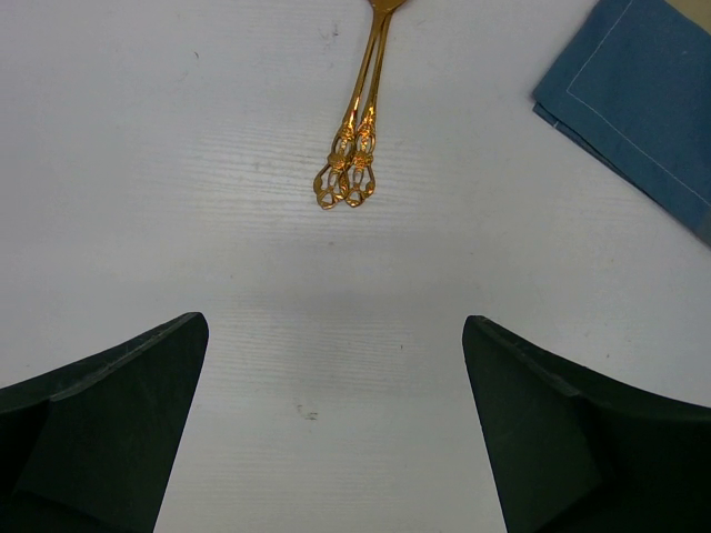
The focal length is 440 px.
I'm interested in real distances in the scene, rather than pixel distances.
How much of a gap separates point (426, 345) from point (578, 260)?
13.1 cm

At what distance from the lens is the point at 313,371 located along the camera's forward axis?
1.056ft

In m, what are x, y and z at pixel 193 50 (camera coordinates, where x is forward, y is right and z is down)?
(0.292, -0.107, -0.152)

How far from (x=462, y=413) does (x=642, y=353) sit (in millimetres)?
148

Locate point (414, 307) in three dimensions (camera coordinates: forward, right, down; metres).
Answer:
(0.320, 0.047, 0.024)

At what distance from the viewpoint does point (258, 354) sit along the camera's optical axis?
318 millimetres

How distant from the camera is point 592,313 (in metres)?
0.328

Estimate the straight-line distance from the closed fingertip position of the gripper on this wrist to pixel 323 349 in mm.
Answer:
176

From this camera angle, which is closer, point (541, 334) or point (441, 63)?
point (441, 63)

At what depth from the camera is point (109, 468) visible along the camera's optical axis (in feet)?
0.298

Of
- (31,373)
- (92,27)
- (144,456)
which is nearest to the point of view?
(144,456)

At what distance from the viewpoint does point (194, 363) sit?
139mm

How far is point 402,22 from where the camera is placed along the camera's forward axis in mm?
298

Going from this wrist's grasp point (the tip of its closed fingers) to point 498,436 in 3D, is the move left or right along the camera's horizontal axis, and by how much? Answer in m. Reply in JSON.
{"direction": "right", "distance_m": 0.045}

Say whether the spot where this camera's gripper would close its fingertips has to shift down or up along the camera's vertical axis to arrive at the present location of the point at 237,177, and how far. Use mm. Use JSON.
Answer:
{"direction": "up", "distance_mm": 85}

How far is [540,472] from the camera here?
89 mm

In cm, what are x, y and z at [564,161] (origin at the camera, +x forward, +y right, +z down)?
(31.4, 15.6, -8.2)

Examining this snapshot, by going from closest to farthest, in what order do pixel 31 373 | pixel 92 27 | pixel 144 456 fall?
1. pixel 144 456
2. pixel 92 27
3. pixel 31 373

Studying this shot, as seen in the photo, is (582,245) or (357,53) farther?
(582,245)

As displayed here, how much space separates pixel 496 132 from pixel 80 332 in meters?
0.331

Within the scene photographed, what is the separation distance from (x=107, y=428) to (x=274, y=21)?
0.288 meters

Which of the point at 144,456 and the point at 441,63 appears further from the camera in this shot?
the point at 441,63

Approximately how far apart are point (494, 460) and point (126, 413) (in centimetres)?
9.5

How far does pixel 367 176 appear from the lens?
308mm

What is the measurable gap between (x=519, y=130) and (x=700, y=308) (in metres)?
0.199

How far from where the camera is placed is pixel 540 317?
326 mm

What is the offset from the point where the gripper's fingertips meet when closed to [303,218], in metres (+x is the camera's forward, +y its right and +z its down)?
(0.160, -0.028, -0.056)
